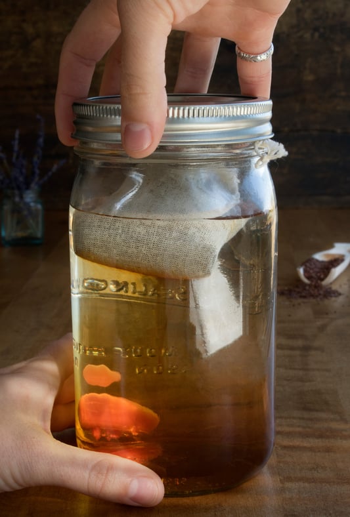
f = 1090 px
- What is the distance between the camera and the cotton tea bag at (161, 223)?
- 49.0 cm
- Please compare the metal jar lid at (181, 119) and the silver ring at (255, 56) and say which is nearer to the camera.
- the metal jar lid
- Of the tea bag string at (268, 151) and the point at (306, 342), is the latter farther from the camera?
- yes
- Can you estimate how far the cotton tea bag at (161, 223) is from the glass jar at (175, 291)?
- 3.3 cm
